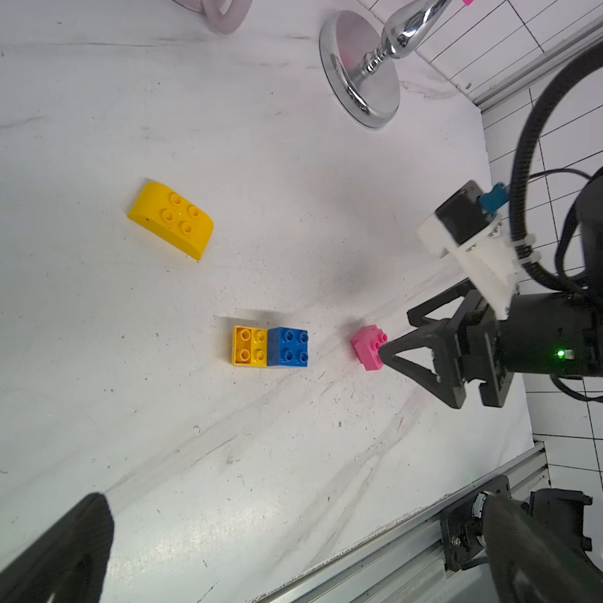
> how far ahead of the gripper tips is the blue brick seen at column 285, row 341 along its axis
Measure in m.
Measured along the approach axis, the fingertips are short of the blue brick seen at column 285, row 341 by 0.199 meters.
> The blue brick seen at column 285, row 341 left of the gripper?
yes
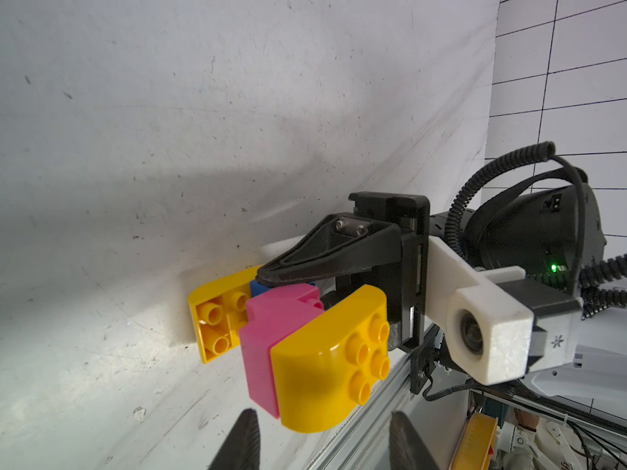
> how far ahead of the gripper tips is the yellow lego brick seen at column 330, row 360 along its axis
Measure in m.
Measured along the approach axis, the fingertips are short of the yellow lego brick seen at column 330, row 360 by 0.012 meters.
> The pink brick seen at column 287, row 306 left of the gripper?
yes
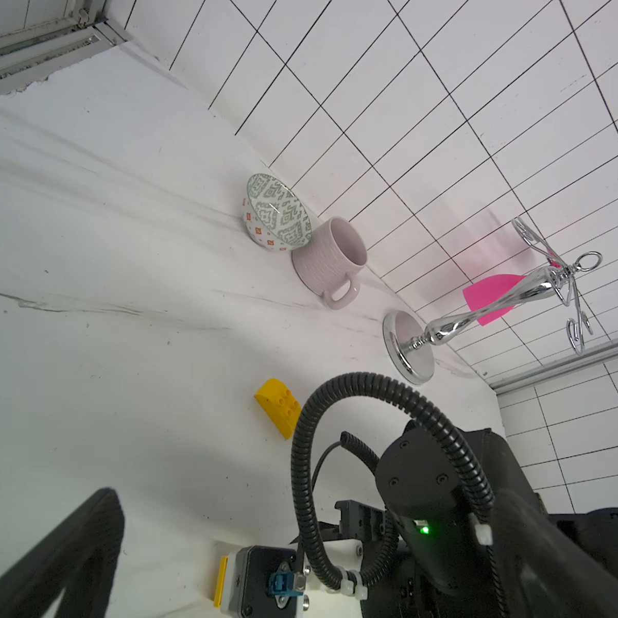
> how far ahead of the gripper tips is the yellow lego brick seen at column 276, row 400 along its axis
Measure in m.
Measured along the approach axis, the fingertips are short of the yellow lego brick seen at column 276, row 400 by 0.248 meters.
> The yellow lego brick seen at column 276, row 400 left of the gripper?
yes
